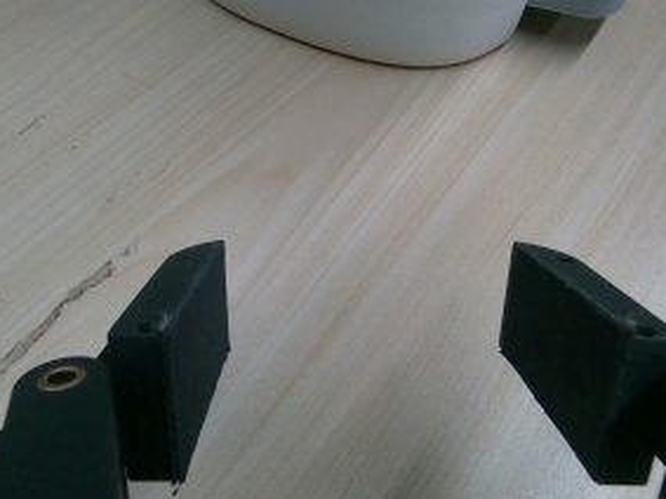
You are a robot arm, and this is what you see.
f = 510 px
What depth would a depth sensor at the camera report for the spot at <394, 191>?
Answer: 18.1 cm
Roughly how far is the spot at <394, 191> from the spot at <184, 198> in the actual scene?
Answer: 7.5 cm
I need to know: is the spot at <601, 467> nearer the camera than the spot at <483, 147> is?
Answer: Yep
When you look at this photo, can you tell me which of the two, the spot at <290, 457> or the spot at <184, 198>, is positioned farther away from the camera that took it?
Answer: The spot at <184, 198>
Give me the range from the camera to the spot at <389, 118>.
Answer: 20.1 cm
